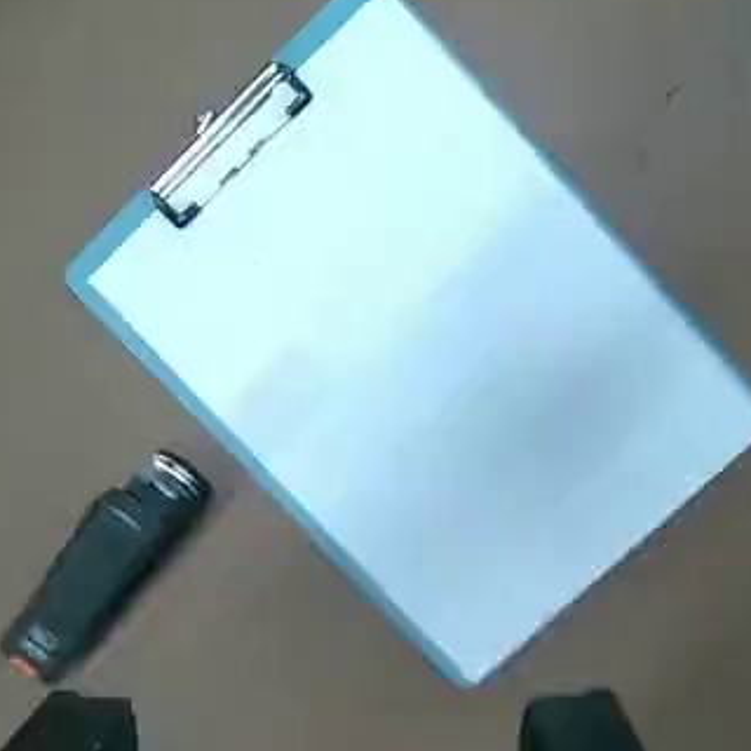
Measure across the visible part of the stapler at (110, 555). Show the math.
Real size ≈ 13.1 cm
Edges: (16, 668), (188, 463)
Size in the image = sqrt((188 - 16)^2 + (668 - 463)^2) = 268 px
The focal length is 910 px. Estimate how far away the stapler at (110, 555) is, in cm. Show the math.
Distance = focal length * real size / size in the image = 910 * 13.1 / 268 = 44.5 cm
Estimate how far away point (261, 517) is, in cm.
48.4
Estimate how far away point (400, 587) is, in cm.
48.6
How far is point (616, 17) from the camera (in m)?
0.443
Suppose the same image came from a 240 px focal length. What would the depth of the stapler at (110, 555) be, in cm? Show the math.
Distance = focal length * real size / size in the image = 240 * 13.1 / 268 = 11.7 cm
